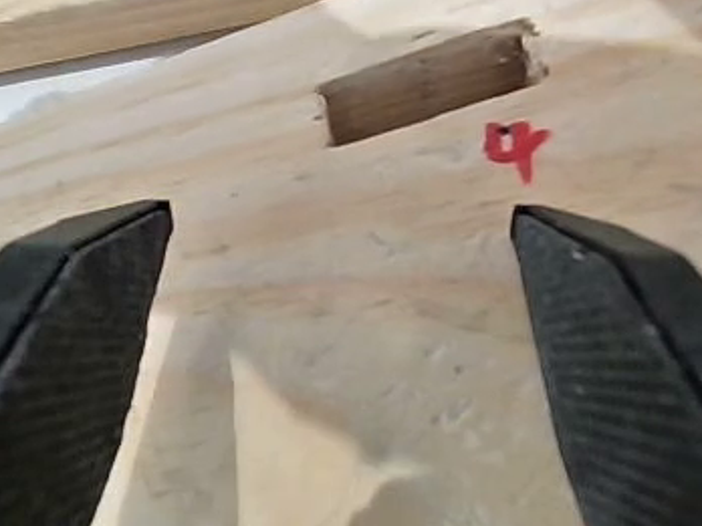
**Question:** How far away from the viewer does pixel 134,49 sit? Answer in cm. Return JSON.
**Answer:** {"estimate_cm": 16.5}

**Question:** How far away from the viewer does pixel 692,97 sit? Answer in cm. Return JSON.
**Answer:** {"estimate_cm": 10.2}

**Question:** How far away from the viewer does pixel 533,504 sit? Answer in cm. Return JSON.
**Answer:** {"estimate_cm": 9.3}

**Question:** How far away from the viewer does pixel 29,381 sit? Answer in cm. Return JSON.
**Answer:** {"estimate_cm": 6.1}

